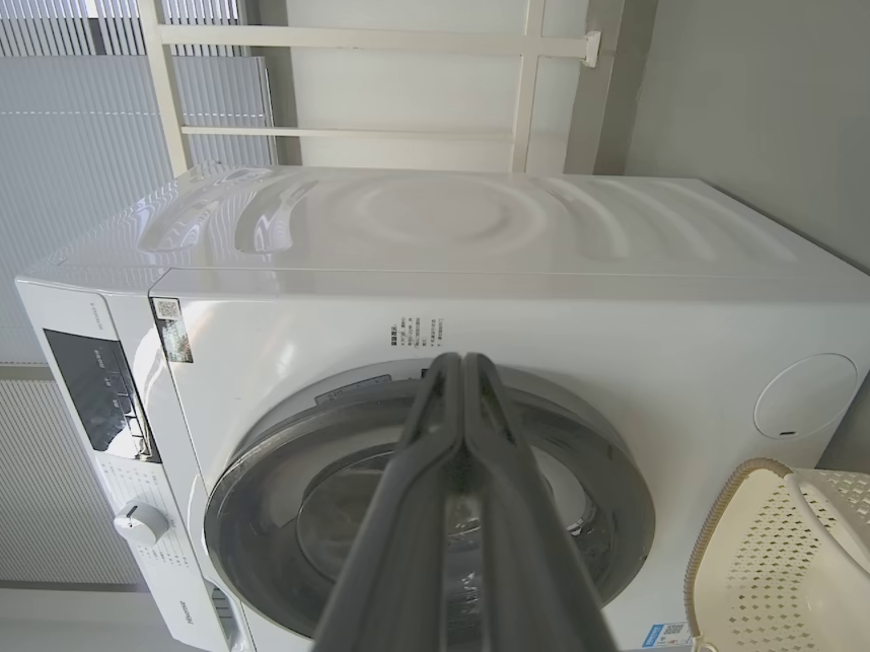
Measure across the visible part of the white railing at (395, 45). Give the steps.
Actual size ≈ 90.2 cm
Opposite edges: (146, 48), (598, 44)
Size in pixels = √((598 − 146)² + (48 − 44)²) = 452 px
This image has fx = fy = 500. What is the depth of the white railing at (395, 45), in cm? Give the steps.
Depth = focal length × actual size / size in pixels = 500 × 90.2 / 452 = 99.8 cm
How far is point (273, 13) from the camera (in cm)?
103.2
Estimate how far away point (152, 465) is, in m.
0.482
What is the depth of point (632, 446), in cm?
48.4
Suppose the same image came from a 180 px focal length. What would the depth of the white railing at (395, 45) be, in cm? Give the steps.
Depth = focal length × actual size / size in pixels = 180 × 90.2 / 452 = 35.9 cm
